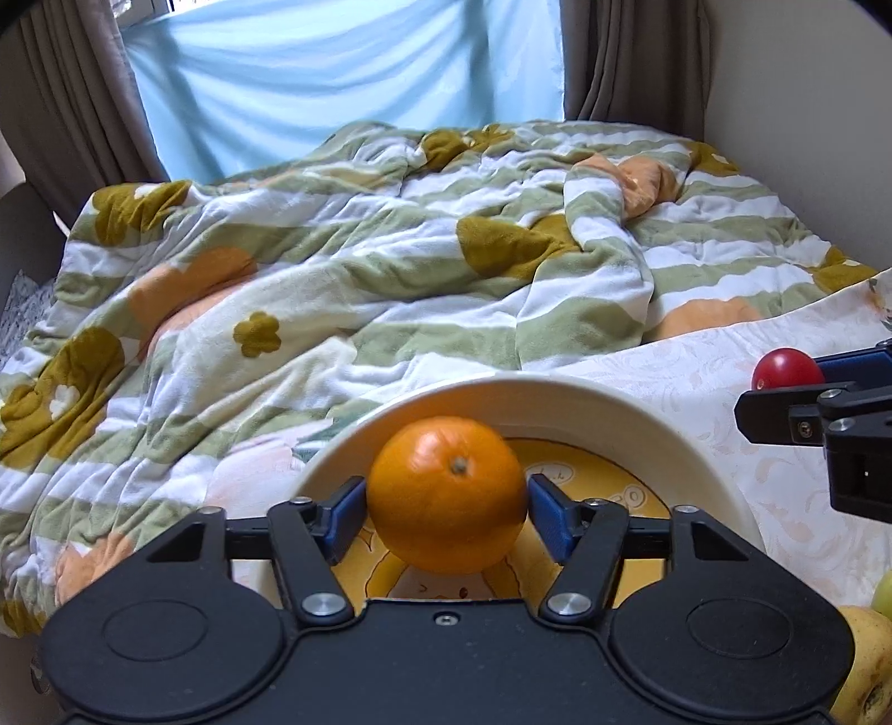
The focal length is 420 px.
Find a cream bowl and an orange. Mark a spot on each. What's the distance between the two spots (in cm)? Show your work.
Cream bowl: at (557, 390), depth ≈ 17.0 cm
Orange: at (447, 493), depth ≈ 12.1 cm
Difference in the image plane ≈ 5.5 cm
Depth difference = 17.0 - 12.1 = 4.9 cm
Straight-line distance = sqrt(difference in the image plane^2 + depth difference^2) = sqrt(5.5^2 + 4.9^2) = 7.4 cm
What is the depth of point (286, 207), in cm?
61.2
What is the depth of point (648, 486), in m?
0.160
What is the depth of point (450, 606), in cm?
6.2
